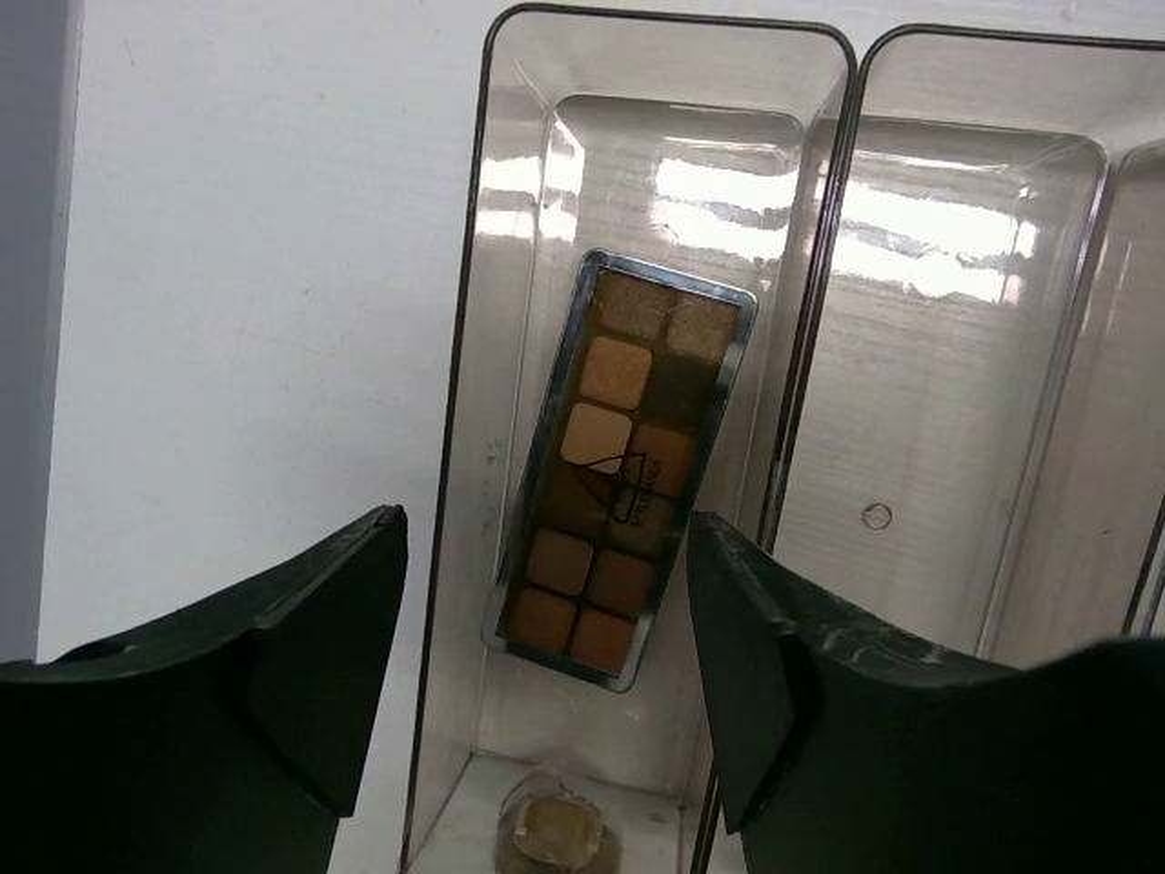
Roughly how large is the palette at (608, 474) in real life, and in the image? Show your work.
Physical size ≈ 13.0 cm
Opposite edges: (546, 665), (674, 272)
Apparent size = √((674 - 546)² + (665 - 272)²) = 413 px
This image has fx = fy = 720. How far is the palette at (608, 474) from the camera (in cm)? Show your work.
Depth = focal length · physical size / apparent size = 720 · 13.0 / 413 = 22.7 cm
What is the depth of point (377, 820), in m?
0.270
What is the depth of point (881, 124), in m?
0.197
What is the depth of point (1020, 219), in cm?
19.5
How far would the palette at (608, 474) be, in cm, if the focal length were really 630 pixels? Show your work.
Depth = focal length · physical size / apparent size = 630 · 13.0 / 413 = 19.8 cm
